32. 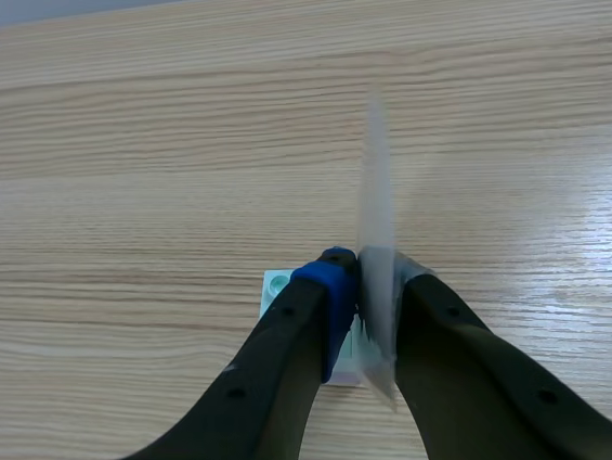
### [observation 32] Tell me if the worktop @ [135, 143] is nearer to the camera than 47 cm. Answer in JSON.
{"value": true}

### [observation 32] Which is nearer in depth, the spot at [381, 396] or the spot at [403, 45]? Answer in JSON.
{"value": "spot at [381, 396]"}

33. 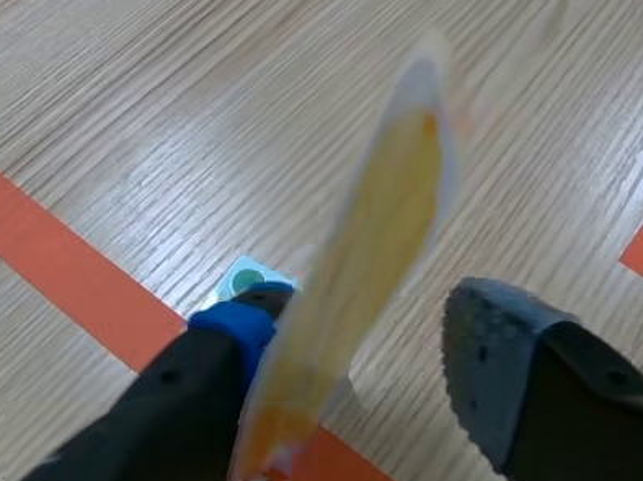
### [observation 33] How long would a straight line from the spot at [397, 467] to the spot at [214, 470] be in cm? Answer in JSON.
{"value_cm": 6.4}

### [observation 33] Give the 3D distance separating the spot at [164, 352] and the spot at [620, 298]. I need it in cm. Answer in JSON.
{"value_cm": 13.9}

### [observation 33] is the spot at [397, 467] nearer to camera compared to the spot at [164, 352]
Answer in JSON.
{"value": false}

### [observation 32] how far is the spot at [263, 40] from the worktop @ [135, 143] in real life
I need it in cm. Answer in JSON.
{"value_cm": 10.4}

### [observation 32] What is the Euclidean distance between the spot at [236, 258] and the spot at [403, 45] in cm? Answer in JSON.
{"value_cm": 15.5}

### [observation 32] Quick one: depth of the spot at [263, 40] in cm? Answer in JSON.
{"value_cm": 28.0}

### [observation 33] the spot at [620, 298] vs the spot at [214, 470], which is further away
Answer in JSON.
{"value": "spot at [620, 298]"}

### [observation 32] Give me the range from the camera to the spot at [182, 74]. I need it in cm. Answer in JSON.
{"value_cm": 28.4}

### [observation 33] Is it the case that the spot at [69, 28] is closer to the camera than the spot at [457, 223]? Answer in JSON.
{"value": false}

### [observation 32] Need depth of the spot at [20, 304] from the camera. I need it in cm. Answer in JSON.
{"value_cm": 22.6}

